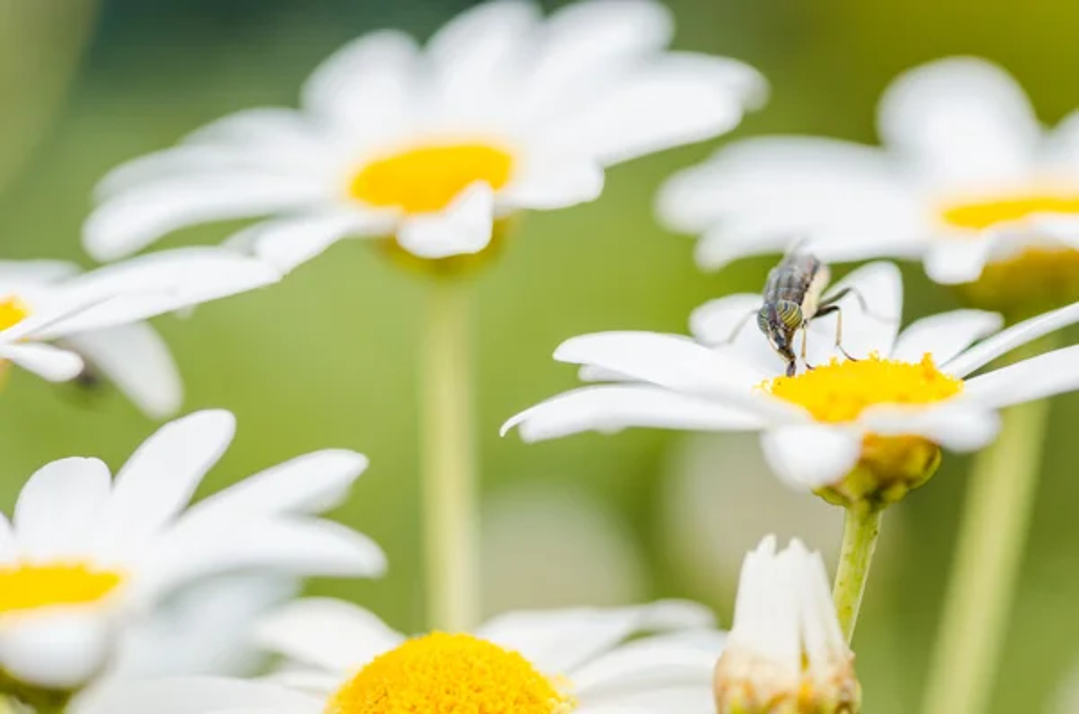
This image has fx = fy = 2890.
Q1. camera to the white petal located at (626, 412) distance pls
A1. 6.4 in

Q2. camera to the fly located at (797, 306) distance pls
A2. 7.5 in

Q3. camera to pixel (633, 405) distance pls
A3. 6.5 in

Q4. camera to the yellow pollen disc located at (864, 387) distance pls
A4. 6.8 in

